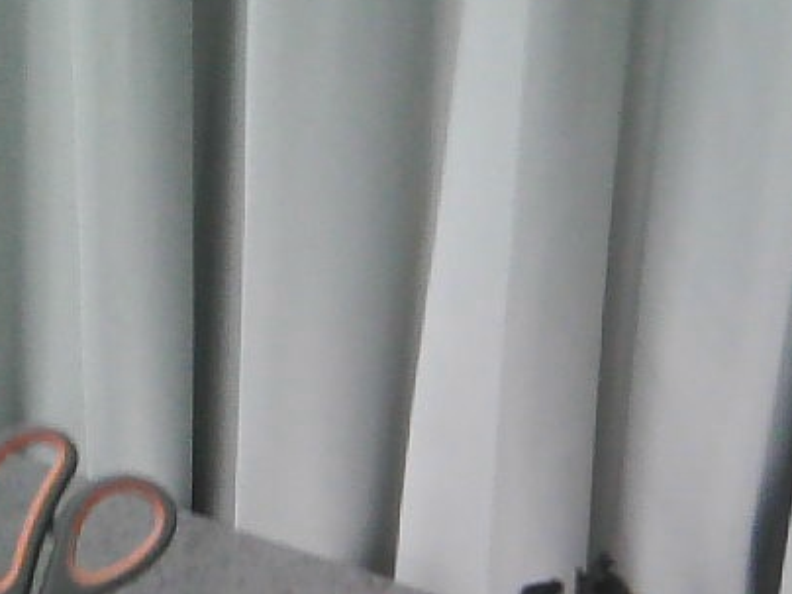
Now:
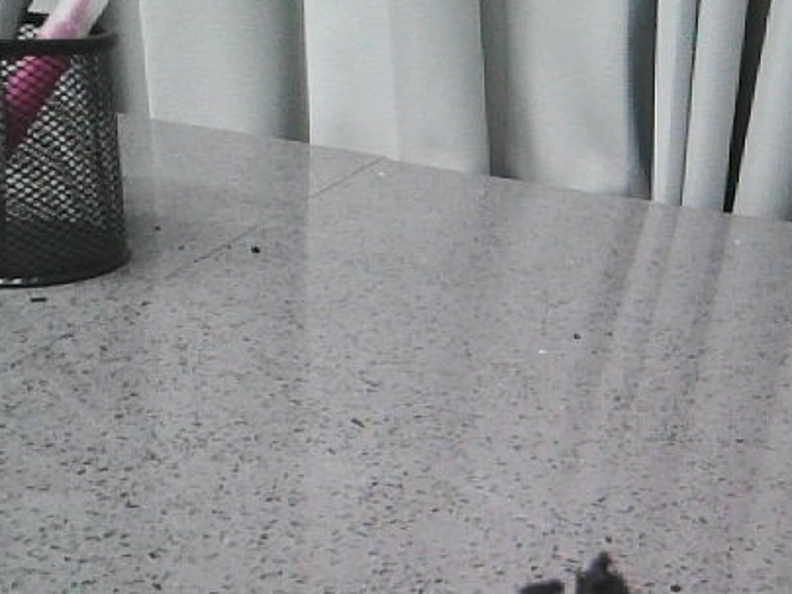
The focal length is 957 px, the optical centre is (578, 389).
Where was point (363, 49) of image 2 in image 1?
[464, 497]
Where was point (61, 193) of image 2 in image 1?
out of view
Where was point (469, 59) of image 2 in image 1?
[576, 522]
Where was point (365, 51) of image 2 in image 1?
[465, 499]
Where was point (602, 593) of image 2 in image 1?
on the gripper
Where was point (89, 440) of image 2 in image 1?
out of view
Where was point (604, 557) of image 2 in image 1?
out of view
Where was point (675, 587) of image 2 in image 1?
out of view
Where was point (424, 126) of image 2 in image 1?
[517, 582]
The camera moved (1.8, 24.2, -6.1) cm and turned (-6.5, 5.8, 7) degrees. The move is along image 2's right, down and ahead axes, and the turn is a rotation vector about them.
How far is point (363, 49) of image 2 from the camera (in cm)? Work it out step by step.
In image 1: (464, 497)
Lens distortion: small
Without the rotation = (464, 497) rotated by (6.5, -5.8, -7) degrees = (373, 408)
Parallax in y = 408 - 49 = 359 px
Pixels from centre = 408 - 389 = 19 px
Depth = (focal length * move down - pixels from centre * move ahead) / parallax = (957 * 24.2 - 19 * (-6.1)) / 359 = (23159.4 - (-115.9)) / 359 = 23275.3 / 359 = 64.8 cm
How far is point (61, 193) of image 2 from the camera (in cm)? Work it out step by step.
In image 1: out of view, so can't triangulate
Estimated depth: about 39.9 cm
